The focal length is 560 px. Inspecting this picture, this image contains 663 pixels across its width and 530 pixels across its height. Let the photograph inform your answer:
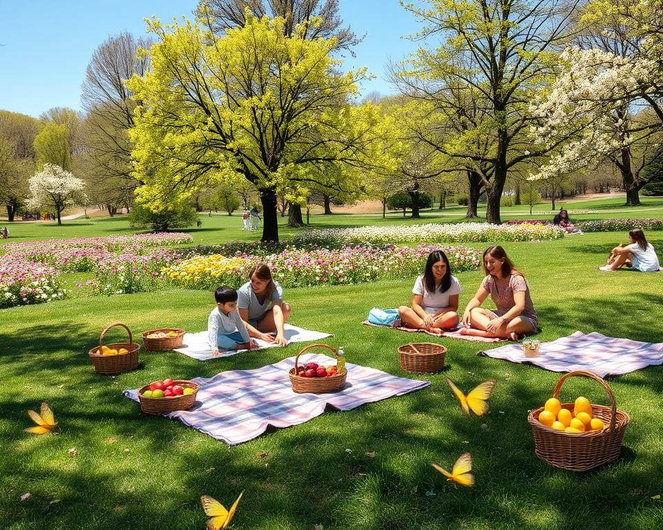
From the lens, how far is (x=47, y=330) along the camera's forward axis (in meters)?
8.48

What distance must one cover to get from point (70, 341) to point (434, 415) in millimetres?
5435

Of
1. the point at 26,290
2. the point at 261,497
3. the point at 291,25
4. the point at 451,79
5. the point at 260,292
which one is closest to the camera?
the point at 261,497

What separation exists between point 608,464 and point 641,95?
13514 millimetres

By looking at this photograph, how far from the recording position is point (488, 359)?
6.00 m

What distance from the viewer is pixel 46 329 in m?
8.59

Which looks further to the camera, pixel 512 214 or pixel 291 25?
pixel 512 214

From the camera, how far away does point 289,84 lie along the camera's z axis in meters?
17.0

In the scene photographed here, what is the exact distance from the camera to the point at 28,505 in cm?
334

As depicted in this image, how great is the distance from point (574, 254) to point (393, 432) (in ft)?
40.7

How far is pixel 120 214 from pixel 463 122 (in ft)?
163

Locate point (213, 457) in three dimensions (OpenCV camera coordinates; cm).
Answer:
(-81, 132, 386)

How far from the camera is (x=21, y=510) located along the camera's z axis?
3279 millimetres

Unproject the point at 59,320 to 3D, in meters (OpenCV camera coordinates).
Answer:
(-4.49, 0.92, 9.31)

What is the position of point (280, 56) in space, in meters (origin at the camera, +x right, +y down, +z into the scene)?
(-1.54, -6.36, 17.17)

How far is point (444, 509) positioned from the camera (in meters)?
3.13

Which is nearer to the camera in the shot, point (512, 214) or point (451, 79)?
point (451, 79)

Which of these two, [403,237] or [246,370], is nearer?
[246,370]

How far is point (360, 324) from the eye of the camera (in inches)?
310

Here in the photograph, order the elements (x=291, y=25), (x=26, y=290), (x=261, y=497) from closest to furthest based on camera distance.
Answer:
1. (x=261, y=497)
2. (x=26, y=290)
3. (x=291, y=25)

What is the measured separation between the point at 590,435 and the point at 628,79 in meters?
13.1

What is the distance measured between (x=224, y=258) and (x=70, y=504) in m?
10.1

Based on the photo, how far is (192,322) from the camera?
29.1ft
